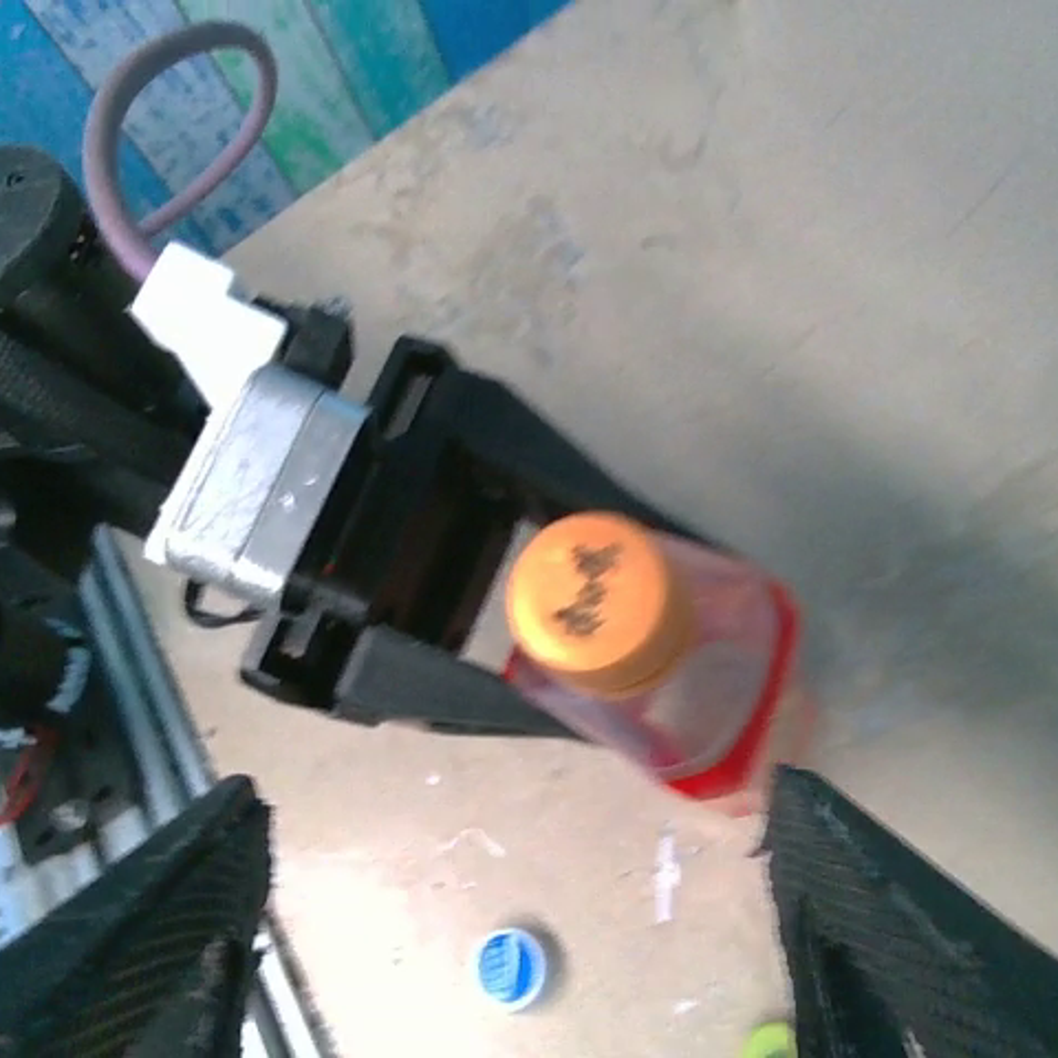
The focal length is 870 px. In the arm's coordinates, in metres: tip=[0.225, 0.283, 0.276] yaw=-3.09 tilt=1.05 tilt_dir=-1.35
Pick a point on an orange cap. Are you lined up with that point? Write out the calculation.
Orange cap: pixel (596, 600)
Where the gripper would land if lowered vertically: (733, 976)
Gap right in the picture ≈ 0.004 m
Gap up in the picture ≈ 0.042 m
Picture right, in the arm's axes = (cos(yaw), sin(yaw)) = (cos(-3.09), sin(-3.09)) = (-0.999, -0.052)
Picture up, in the arm's axes = (-sin(yaw), cos(yaw)) = (0.052, -0.999)
Move = gap right · picture right + gap up · picture up = 0.004 · (-0.999, -0.052) + 0.042 · (0.052, -0.999) = (-0.002, -0.042) m
New position = tip + move = (0.225, 0.283) + (-0.002, -0.042) = (0.223, 0.241) m
Distance to move = √((-0.002)² + (-0.042)²) = 0.042 m
Lined up (within 0.02 m)? 0.042 ≥ 0.02, so no
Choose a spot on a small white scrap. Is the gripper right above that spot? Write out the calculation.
Small white scrap: pixel (668, 871)
Where the gripper would land if lowered vertically: (733, 976)
Gap right in the picture ≈ -0.020 m
Gap up in the picture ≈ 0.037 m
Picture right, in the arm's axes = (cos(yaw), sin(yaw)) = (cos(-3.09), sin(-3.09)) = (-0.999, -0.052)
Picture up, in the arm's axes = (-sin(yaw), cos(yaw)) = (0.052, -0.999)
Move = gap right · picture right + gap up · picture up = -0.020 · (-0.999, -0.052) + 0.037 · (0.052, -0.999) = (0.022, -0.036) m
New position = tip + move = (0.225, 0.283) + (0.022, -0.036) = (0.247, 0.247) m
Distance to move = √(0.022² + (-0.036)²) = 0.042 m
Lined up (within 0.02 m)? 0.042 ≥ 0.02, so no
